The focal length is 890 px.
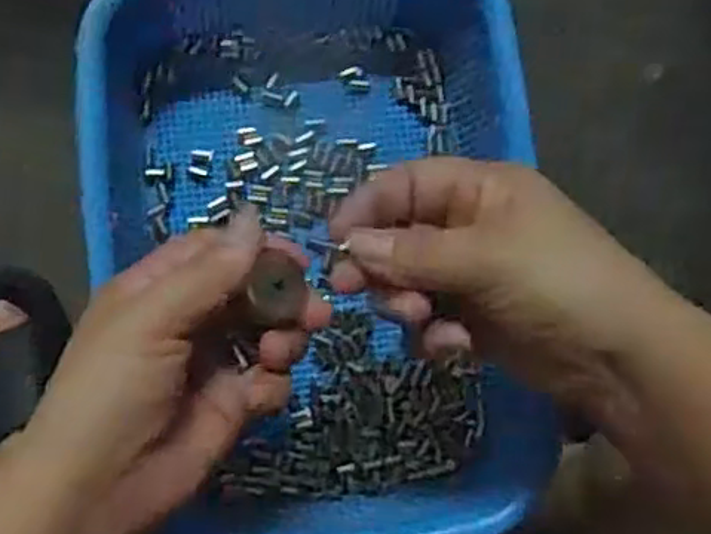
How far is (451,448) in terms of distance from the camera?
0.475 m

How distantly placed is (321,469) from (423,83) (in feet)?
0.704

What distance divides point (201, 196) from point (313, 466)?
155 millimetres

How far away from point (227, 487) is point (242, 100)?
205 mm

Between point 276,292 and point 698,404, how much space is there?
0.158 meters

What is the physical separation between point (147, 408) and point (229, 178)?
0.192 m

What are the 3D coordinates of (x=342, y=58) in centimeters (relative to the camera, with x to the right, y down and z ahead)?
(-0.7, -11.4, 48.4)

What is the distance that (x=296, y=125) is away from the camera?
1.568 feet

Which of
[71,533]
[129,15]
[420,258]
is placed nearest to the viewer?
[71,533]

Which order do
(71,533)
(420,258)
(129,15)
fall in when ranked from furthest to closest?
1. (129,15)
2. (420,258)
3. (71,533)

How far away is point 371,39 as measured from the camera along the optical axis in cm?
48.5

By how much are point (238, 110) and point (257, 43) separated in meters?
0.039

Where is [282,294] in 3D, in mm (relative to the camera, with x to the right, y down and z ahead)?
(-29, 11, 349)

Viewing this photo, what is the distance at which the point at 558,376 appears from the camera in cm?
33.4

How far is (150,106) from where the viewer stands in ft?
1.539

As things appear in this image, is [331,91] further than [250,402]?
Yes

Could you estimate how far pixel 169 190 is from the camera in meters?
0.468

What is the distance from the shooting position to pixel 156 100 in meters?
0.470

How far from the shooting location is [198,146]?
0.470m

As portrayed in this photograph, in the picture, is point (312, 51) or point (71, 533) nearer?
point (71, 533)

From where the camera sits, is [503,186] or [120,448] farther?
[503,186]

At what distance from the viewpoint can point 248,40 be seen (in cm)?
48.0

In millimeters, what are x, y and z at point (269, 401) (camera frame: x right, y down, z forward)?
(-34, 53, 351)
